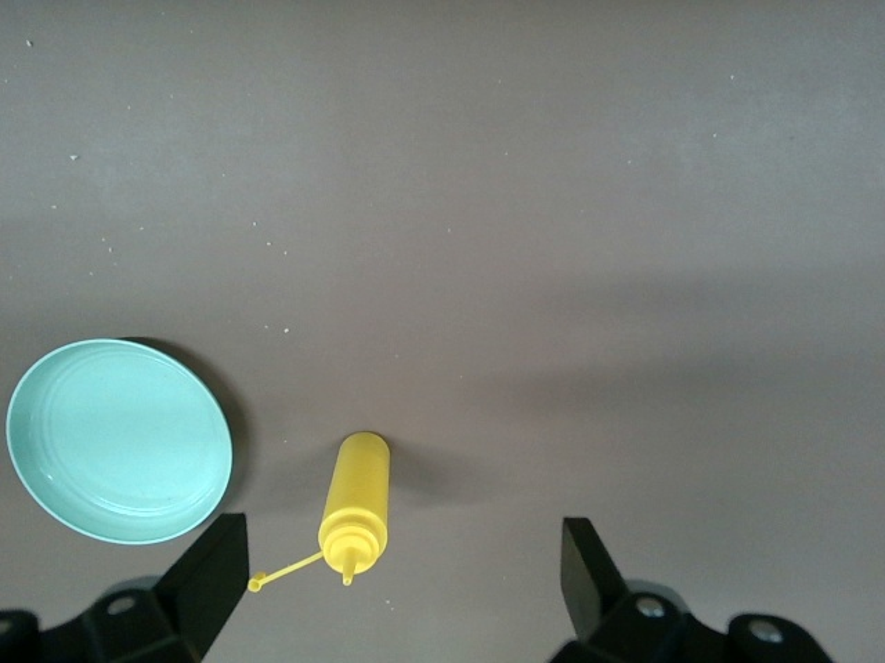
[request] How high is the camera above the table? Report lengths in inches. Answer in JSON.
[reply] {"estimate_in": 18.2}
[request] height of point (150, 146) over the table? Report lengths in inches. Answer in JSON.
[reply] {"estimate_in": 0.0}
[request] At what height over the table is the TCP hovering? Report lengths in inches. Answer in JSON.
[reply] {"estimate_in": 12.5}
